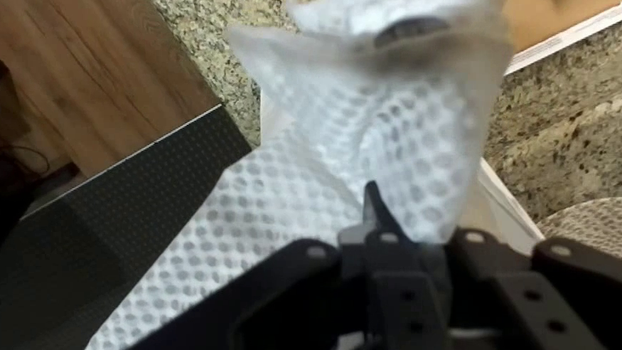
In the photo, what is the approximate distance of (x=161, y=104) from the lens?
1.572m

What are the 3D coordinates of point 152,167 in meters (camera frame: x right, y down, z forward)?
(-0.504, -0.024, 1.659)

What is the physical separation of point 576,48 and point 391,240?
0.729m

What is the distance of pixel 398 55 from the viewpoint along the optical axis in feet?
0.429

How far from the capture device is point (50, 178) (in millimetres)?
1656

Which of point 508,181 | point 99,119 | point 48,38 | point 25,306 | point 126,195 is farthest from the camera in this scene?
point 25,306

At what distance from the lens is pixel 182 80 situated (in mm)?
1542

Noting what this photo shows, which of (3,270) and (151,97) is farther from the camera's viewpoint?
(3,270)

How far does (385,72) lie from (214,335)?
0.077 meters

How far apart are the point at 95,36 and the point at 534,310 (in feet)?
5.140

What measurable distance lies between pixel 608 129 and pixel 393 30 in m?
0.665

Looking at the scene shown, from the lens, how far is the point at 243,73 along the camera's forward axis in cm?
71.8

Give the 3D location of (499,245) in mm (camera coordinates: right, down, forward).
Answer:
(46, 17, 126)

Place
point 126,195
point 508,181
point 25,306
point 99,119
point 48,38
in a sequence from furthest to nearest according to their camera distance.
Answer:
point 25,306, point 126,195, point 99,119, point 48,38, point 508,181

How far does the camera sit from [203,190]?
1.711 metres

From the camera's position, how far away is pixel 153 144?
64.21 inches

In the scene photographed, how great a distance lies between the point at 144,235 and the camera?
1.773 metres

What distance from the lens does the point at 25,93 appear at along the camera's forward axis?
152.1 centimetres

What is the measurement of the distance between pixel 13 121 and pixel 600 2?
1.538m

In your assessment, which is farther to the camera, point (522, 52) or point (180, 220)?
point (180, 220)

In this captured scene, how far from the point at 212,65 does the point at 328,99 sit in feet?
1.934

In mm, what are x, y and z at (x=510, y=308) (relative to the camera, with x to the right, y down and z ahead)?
(36, 24, 96)

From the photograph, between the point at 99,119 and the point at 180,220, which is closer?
the point at 99,119
